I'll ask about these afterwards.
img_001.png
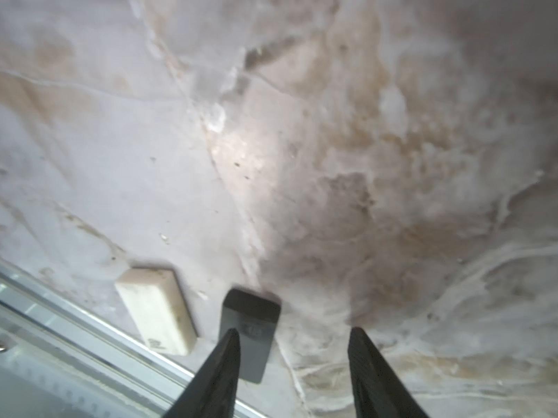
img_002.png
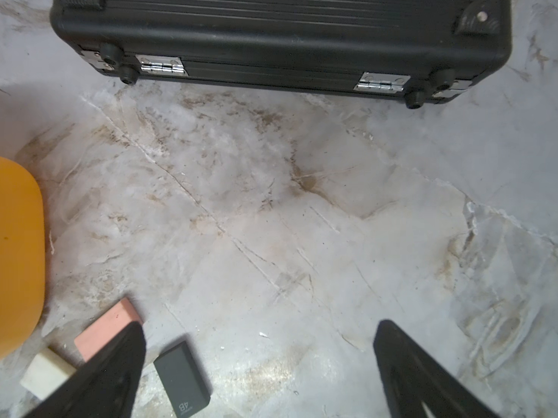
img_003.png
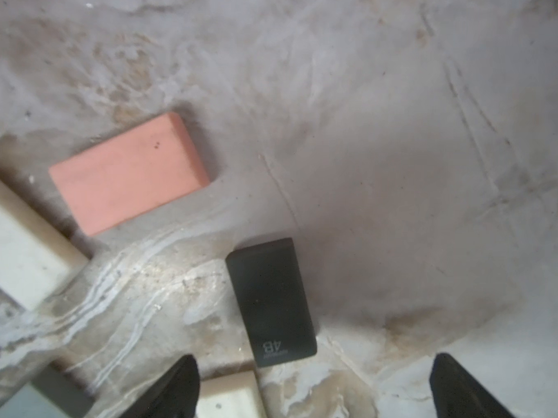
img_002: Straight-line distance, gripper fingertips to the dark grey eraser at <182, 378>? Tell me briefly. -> About 5.3 inches straight-line.
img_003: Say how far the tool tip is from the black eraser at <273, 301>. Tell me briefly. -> The gap is 1.1 inches.
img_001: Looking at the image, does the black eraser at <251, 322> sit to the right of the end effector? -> No.
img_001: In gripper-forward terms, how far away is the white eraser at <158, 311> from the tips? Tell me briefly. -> Around 0.5 inches to go.
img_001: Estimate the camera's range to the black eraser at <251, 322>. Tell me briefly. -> That's 3.9 inches.
